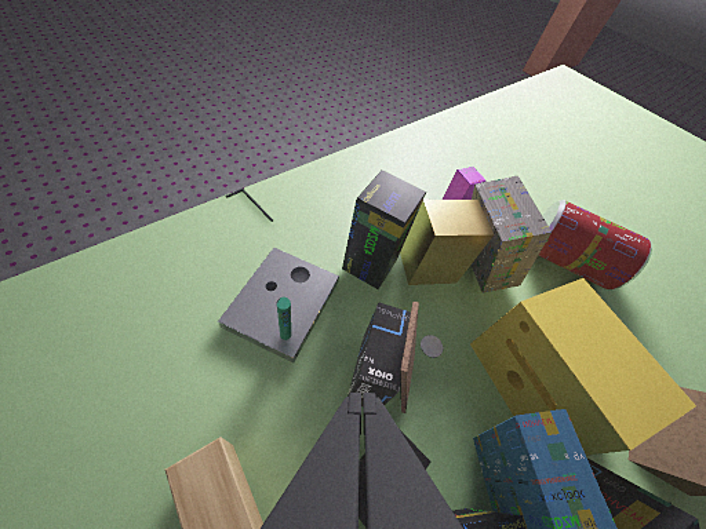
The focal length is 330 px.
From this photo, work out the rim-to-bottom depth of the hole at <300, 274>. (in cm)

1.0 centimeters

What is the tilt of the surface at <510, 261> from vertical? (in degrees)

0°

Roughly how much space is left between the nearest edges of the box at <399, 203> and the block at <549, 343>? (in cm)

11.5 centimeters

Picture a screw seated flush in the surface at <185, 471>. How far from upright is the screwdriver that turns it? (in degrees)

0°

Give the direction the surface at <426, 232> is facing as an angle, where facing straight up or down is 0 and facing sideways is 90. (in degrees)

89°

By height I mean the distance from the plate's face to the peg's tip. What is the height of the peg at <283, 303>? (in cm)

6.5 centimeters

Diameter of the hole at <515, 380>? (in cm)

1.9 centimeters

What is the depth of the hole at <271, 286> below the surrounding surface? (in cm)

1.0 centimeters

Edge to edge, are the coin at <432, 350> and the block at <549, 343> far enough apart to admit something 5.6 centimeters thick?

Nope

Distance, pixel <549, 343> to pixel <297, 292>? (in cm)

23.2 centimeters

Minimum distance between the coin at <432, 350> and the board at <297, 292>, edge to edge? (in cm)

10.8 centimeters

